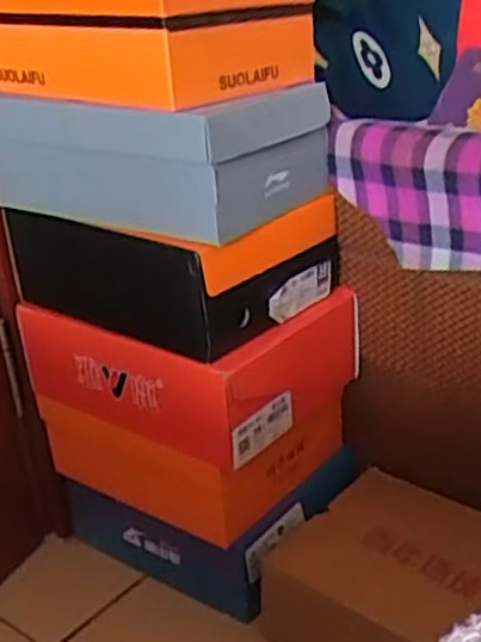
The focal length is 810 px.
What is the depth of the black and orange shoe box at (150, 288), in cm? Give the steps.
Edge pixels: (17, 288), (339, 271)
Physical size: about 36.7 cm
Size in the image = sqrt((339 - 17)^2 + (288 - 271)^2) = 322 px
Depth = focal length * physical size / size in the image = 810 * 36.7 / 322 = 92.3 cm
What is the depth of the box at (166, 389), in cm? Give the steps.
Edge pixels: (30, 381), (360, 363)
Physical size: about 39.3 cm
Size in the image = sqrt((360 - 30)^2 + (381 - 363)^2) = 330 px
Depth = focal length * physical size / size in the image = 810 * 39.3 / 330 = 96.5 cm
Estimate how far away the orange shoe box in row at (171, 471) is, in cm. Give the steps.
Edge pixels: (48, 444), (342, 442)
Physical size: about 37.1 cm
Size in the image = sqrt((342 - 48)^2 + (444 - 442)^2) = 294 px
Depth = focal length * physical size / size in the image = 810 * 37.1 / 294 = 102.2 cm
